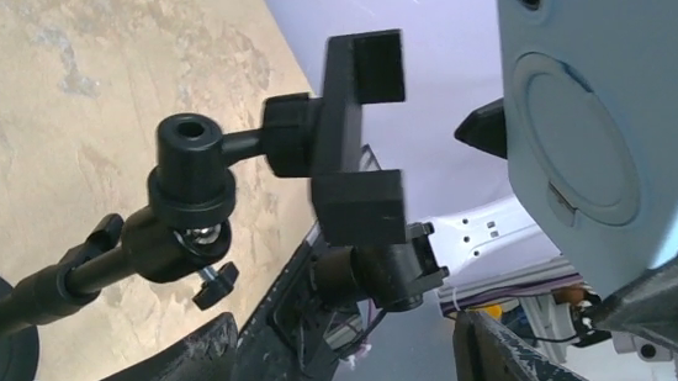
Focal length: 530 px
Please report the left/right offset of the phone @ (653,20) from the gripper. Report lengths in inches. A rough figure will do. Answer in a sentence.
The left/right gap between the gripper fingers and the phone @ (653,20) measures 2in to the right.
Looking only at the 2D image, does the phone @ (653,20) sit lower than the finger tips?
No.
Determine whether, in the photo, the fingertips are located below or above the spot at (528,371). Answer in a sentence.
The fingertips appear above the spot at (528,371) in the photo.
